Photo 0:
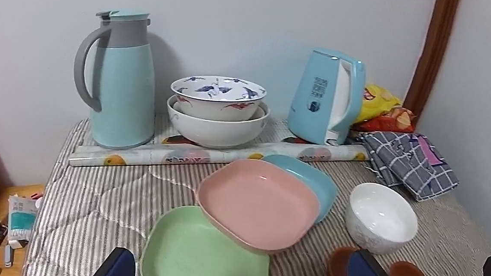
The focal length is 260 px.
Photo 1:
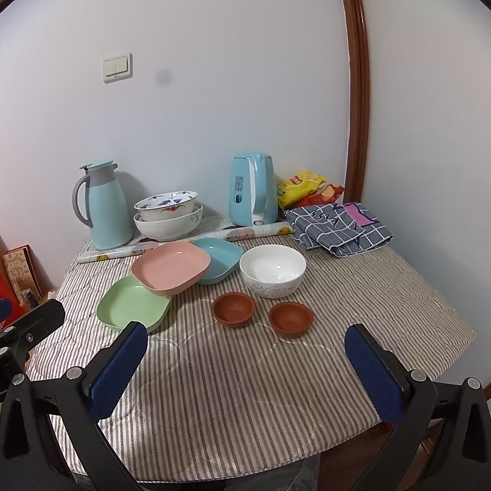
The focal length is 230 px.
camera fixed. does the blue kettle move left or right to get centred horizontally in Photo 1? right
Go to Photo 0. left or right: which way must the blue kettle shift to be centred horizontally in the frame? left
